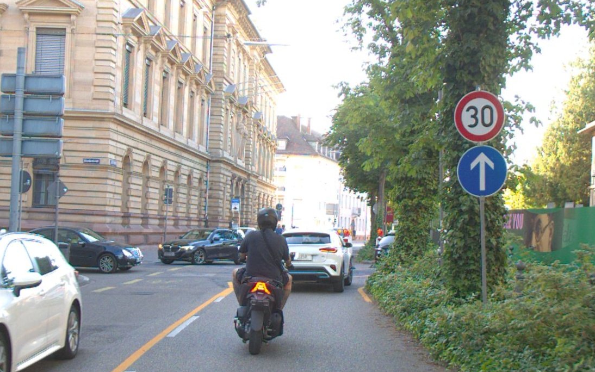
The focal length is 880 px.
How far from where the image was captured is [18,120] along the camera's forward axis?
23719 mm

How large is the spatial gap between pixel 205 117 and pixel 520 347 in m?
50.8

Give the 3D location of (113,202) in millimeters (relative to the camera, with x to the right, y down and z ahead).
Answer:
(-7959, 649, 37784)

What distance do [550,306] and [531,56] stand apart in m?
6.16

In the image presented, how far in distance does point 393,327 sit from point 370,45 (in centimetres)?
951

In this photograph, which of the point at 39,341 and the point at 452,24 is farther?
the point at 452,24

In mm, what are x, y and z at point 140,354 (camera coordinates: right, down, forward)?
(-1854, 1894, 10220)

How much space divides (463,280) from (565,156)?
66.1 meters

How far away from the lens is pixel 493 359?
8.24 meters

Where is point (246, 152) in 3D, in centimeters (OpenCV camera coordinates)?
(-430, -267, 7300)

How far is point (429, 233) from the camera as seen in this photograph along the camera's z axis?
2081 centimetres

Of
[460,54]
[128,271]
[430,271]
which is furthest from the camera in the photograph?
[128,271]

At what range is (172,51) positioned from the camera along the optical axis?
4727 centimetres

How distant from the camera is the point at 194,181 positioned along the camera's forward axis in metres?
54.9

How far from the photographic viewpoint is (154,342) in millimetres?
11344

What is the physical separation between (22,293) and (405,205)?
528 inches

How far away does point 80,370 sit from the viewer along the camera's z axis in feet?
30.1

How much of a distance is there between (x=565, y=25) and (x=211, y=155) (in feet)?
155

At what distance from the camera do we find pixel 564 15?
12.4 metres

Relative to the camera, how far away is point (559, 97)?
77258mm

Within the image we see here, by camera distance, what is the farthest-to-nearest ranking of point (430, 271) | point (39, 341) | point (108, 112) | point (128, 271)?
point (108, 112) → point (128, 271) → point (430, 271) → point (39, 341)

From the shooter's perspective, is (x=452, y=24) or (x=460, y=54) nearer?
(x=452, y=24)

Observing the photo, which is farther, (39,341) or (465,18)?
(465,18)
